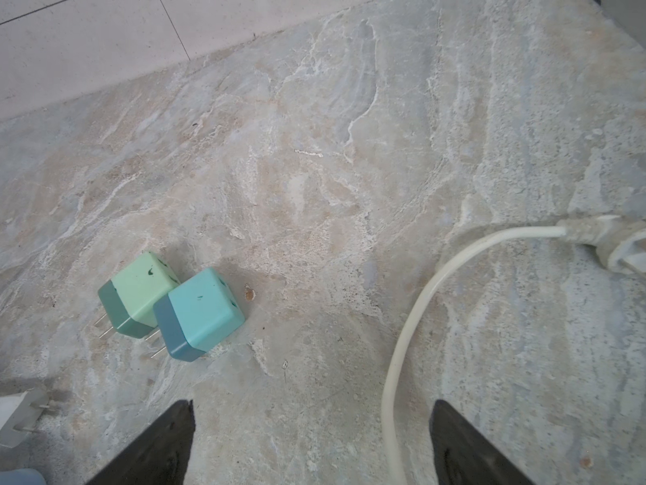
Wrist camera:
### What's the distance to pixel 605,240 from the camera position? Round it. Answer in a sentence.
Pixel 605,240 lies at roughly 17 centimetres from the camera.

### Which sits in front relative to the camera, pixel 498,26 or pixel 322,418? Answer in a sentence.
Looking at pixel 498,26 and pixel 322,418, what sits nearer the lens is pixel 322,418.

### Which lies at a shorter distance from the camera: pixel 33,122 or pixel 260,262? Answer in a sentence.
The nearer to the camera, of pixel 33,122 and pixel 260,262, is pixel 260,262.

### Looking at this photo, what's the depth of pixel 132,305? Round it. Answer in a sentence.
Along the camera's viewing axis, pixel 132,305 is 17 centimetres out.

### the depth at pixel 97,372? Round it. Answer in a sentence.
From the lens, pixel 97,372 is about 18 centimetres away.

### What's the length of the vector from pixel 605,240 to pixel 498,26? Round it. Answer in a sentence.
The 3D distance between pixel 605,240 and pixel 498,26 comes to 22 centimetres.

